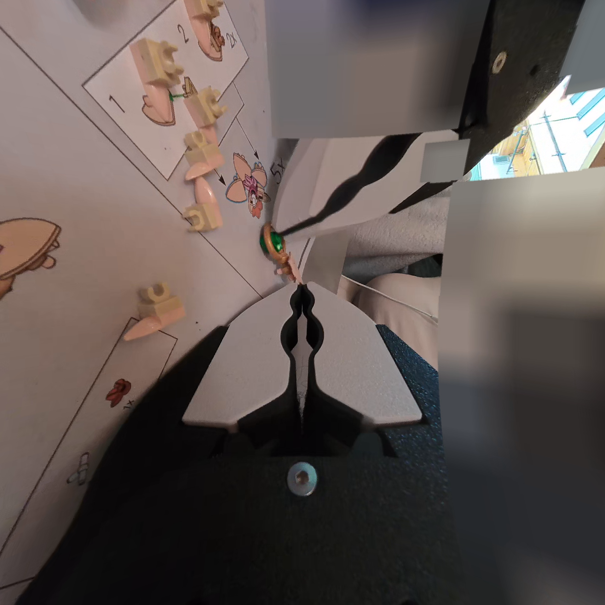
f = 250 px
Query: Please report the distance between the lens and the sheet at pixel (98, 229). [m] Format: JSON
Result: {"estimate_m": 0.062}
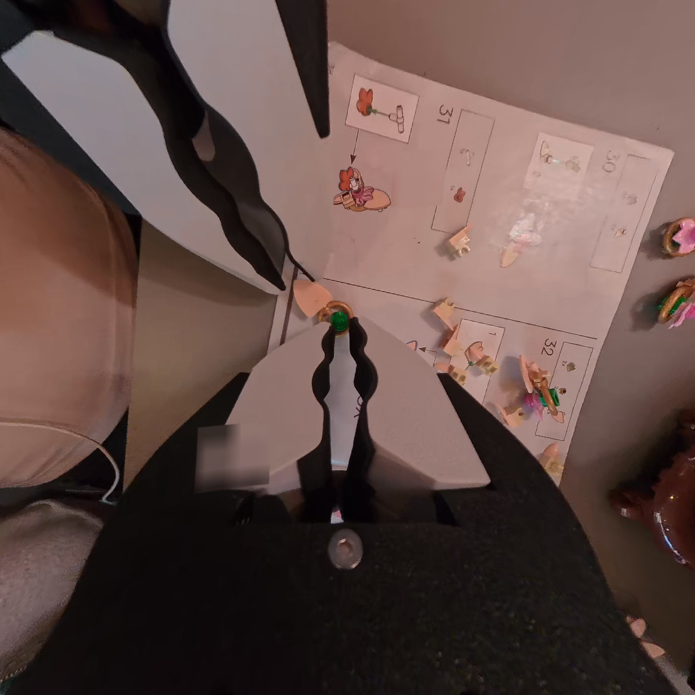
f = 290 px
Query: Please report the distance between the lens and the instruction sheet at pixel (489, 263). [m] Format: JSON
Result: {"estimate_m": 0.152}
